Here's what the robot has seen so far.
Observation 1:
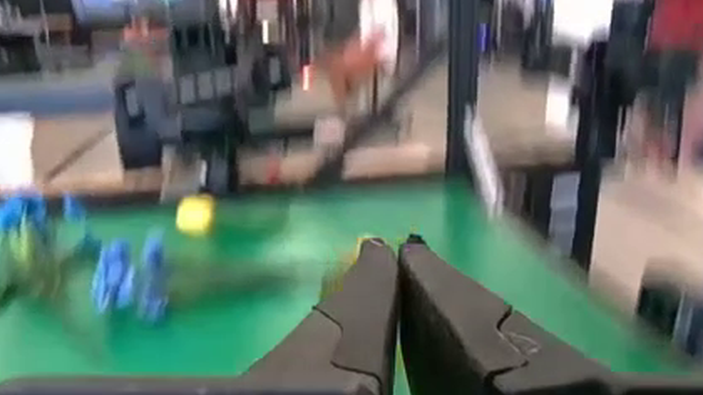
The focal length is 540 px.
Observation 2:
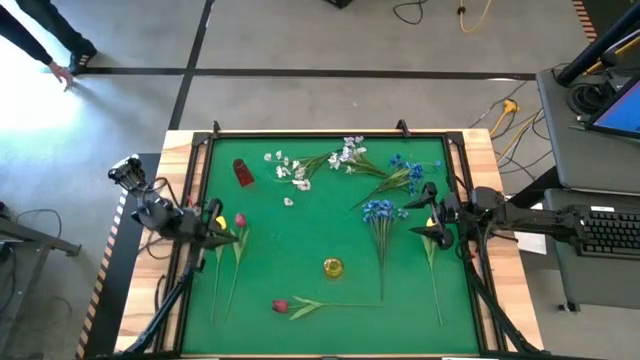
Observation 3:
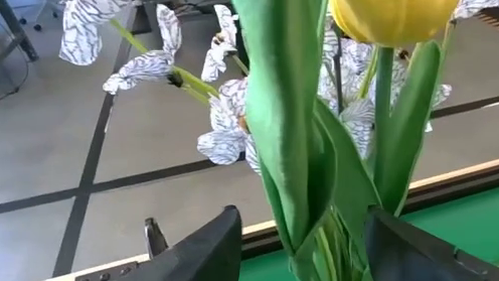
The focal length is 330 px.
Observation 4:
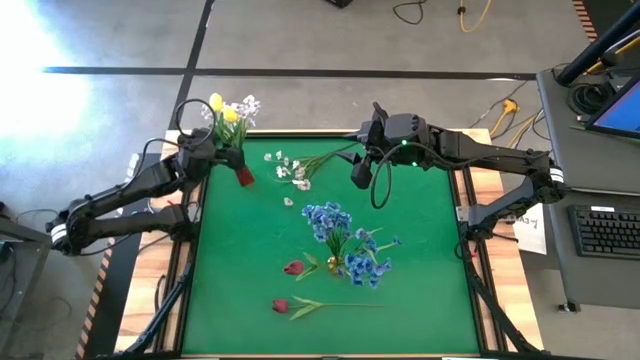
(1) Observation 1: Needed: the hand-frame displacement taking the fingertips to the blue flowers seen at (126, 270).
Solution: 0.212 m to the left / 0.198 m down / 0.331 m forward
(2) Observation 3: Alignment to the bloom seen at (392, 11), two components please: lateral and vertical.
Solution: 0.023 m to the right / 0.065 m up
